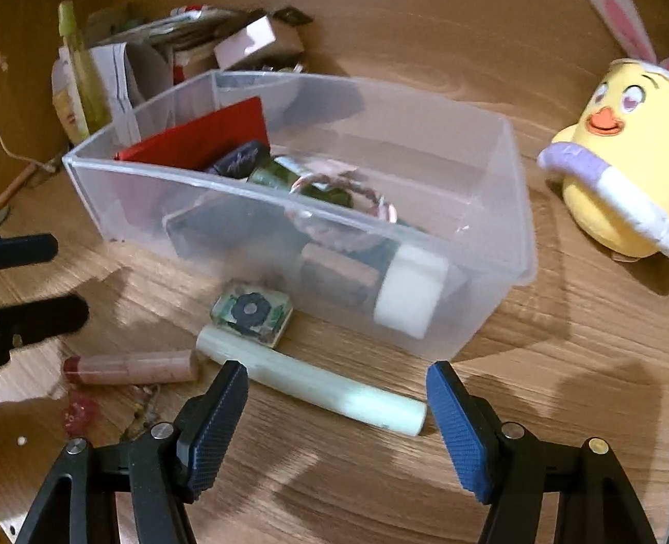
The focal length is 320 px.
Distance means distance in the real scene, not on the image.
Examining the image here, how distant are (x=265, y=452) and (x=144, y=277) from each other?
0.13 metres

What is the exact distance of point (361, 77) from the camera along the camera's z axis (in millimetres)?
317

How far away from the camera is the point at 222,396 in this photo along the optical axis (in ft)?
0.28

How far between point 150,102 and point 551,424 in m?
0.33

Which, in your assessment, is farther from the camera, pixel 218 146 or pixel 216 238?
pixel 218 146

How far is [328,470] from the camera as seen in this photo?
11.3cm

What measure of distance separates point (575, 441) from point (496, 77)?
32.8cm

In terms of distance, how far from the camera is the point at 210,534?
0.295 feet

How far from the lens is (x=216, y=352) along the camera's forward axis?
13.6 centimetres

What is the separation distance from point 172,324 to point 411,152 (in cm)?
20.7

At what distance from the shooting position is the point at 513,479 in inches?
2.05

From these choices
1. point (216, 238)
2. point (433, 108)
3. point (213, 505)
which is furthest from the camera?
point (433, 108)

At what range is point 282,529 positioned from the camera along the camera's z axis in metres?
0.10

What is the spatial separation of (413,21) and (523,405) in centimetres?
34.8

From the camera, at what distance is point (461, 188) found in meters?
0.24

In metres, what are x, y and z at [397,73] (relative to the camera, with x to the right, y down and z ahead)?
(0.068, -0.221, 0.299)

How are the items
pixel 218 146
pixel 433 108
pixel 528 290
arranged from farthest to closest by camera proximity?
pixel 218 146 → pixel 433 108 → pixel 528 290

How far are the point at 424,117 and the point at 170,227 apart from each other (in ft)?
0.61

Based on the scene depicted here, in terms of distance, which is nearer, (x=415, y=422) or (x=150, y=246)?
(x=415, y=422)

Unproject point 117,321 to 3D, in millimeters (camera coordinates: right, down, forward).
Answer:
(-130, 28, 157)

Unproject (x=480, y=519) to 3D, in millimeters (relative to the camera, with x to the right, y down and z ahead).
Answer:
(63, 105, 95)

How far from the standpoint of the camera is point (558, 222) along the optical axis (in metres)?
0.23

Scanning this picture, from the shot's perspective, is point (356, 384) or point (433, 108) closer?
point (356, 384)
